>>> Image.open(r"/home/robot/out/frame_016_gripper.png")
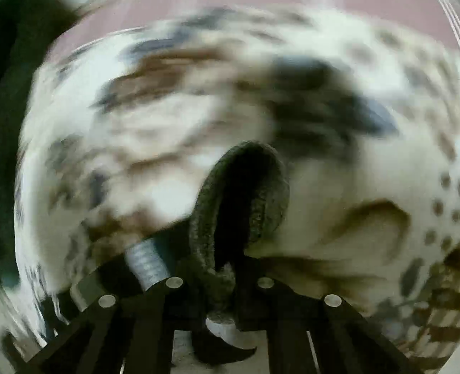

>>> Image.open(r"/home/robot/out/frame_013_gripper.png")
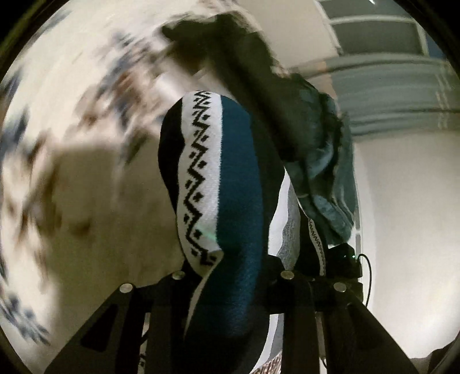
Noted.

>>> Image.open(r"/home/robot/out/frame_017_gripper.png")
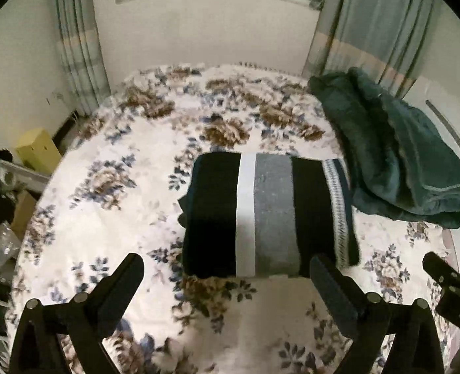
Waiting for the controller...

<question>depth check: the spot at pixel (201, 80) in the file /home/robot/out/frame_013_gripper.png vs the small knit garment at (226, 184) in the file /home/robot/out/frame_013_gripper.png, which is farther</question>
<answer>The spot at pixel (201, 80) in the file /home/robot/out/frame_013_gripper.png sits farther back.</answer>
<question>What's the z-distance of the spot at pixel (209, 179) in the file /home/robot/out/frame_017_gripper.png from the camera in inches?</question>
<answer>About 13.9 inches.</answer>
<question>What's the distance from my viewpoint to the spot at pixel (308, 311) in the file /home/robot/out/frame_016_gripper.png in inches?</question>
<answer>The camera is 2.5 inches from the spot at pixel (308, 311) in the file /home/robot/out/frame_016_gripper.png.</answer>
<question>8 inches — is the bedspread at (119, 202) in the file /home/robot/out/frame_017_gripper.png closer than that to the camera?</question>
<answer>No</answer>
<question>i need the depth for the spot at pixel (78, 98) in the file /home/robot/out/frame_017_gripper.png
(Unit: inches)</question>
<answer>47.7 inches or so.</answer>
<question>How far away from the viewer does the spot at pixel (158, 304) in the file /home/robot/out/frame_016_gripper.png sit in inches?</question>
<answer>Maybe 2.5 inches.</answer>
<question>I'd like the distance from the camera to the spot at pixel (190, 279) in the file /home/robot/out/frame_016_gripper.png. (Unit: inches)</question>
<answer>3.2 inches from the camera.</answer>
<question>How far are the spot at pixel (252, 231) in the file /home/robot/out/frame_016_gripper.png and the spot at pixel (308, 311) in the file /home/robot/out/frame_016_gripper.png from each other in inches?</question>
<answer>Somewhere around 1.7 inches.</answer>
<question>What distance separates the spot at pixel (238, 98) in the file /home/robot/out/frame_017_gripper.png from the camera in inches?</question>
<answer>About 31.1 inches from the camera.</answer>
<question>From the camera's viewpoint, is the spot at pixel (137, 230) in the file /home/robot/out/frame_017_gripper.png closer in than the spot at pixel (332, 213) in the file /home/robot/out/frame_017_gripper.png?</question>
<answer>No</answer>
